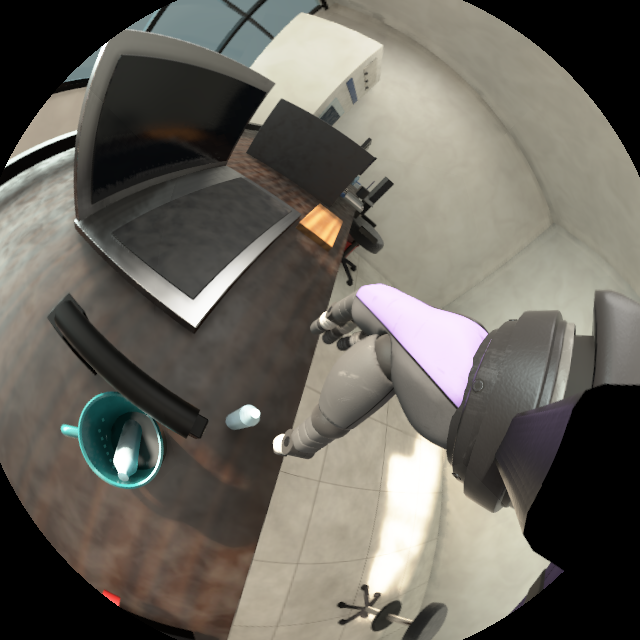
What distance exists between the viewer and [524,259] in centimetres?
213.2

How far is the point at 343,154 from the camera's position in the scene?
72.0 centimetres

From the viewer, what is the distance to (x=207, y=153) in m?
0.399

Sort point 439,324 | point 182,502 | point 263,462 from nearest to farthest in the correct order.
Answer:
point 439,324, point 182,502, point 263,462

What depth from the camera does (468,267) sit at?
2792mm

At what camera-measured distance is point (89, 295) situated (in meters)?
0.179

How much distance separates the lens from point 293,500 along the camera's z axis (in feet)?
2.919

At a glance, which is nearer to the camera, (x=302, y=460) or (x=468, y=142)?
(x=302, y=460)

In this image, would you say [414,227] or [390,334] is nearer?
[390,334]

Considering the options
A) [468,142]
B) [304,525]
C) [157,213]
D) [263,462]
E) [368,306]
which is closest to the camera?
[368,306]

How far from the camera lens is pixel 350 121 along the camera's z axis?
5.969 ft

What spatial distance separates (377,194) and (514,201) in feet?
7.928

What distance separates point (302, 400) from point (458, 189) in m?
3.163

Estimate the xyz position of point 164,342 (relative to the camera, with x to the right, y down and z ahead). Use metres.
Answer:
(-0.220, 0.032, 0.241)

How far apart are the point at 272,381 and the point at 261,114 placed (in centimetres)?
202.0

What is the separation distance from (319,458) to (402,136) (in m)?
3.436

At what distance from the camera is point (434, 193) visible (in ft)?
7.303

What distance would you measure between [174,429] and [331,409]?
0.123m

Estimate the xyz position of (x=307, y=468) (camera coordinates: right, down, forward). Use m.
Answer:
(-0.076, 0.900, 1.060)

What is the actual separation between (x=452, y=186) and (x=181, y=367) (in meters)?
3.295

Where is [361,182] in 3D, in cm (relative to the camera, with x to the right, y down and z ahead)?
(56.0, -185.6, 239.7)

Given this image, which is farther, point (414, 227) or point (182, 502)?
point (414, 227)

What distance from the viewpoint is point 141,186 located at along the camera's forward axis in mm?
283
